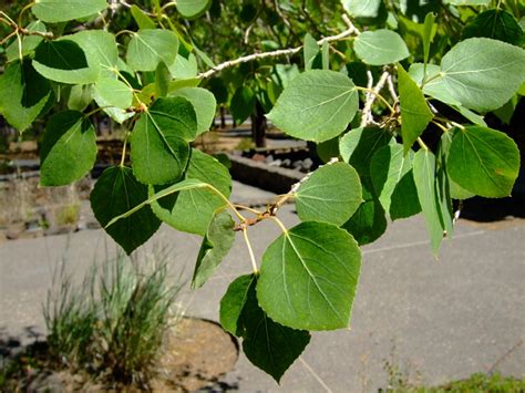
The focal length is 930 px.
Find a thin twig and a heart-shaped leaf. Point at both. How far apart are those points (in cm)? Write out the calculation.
Thin twig: pixel (276, 53), depth ≈ 67.3 cm
Heart-shaped leaf: pixel (310, 277), depth ≈ 43.1 cm
Offset across the image ≈ 14.2 cm
Depth offset = 67.3 - 43.1 = 24.2 cm
Total distance = sqrt(offset across the image^2 + depth offset^2) = sqrt(14.2^2 + 24.2^2) = 28.1 cm
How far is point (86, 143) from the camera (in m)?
0.51
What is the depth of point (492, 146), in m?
0.47
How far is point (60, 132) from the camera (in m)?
0.51
